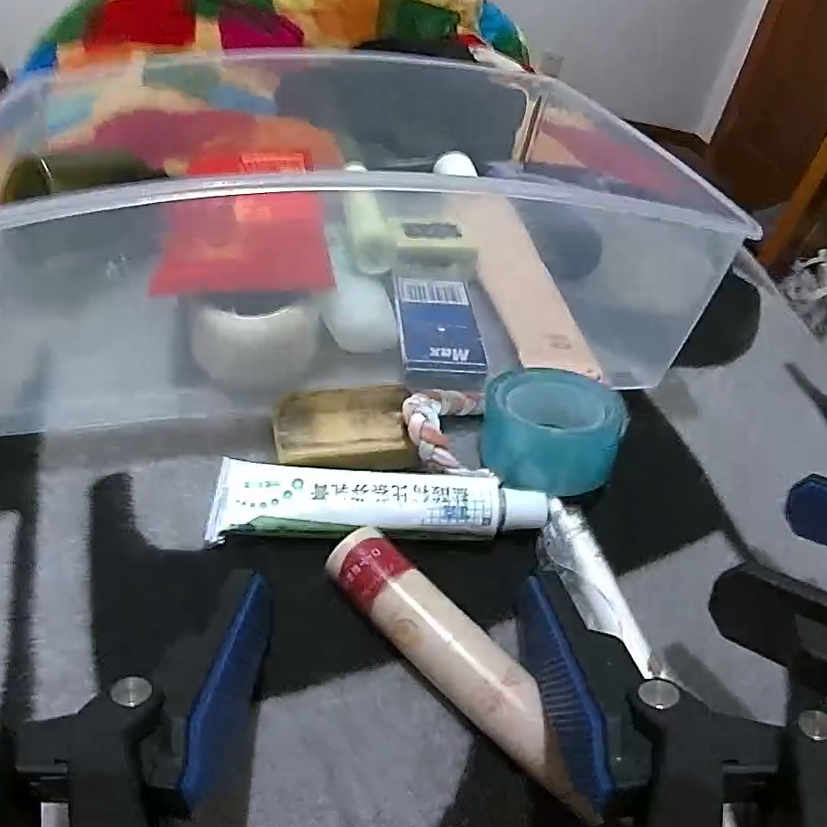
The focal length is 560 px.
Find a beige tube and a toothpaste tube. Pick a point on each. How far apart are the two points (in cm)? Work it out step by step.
Beige tube: pixel (430, 629), depth ≈ 11.1 cm
Toothpaste tube: pixel (257, 498), depth ≈ 13.1 cm
Offset in the image plane ≈ 4.7 cm
Depth offset = 13.1 - 11.1 = 2.0 cm
Straight-line distance = sqrt(offset in the image plane^2 + depth offset^2) = sqrt(4.7^2 + 2.0^2) = 5.1 cm
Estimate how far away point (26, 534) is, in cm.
12.4
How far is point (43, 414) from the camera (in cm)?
13.9
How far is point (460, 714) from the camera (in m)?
0.111
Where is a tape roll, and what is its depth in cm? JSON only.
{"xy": [552, 424], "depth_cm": 14.1}
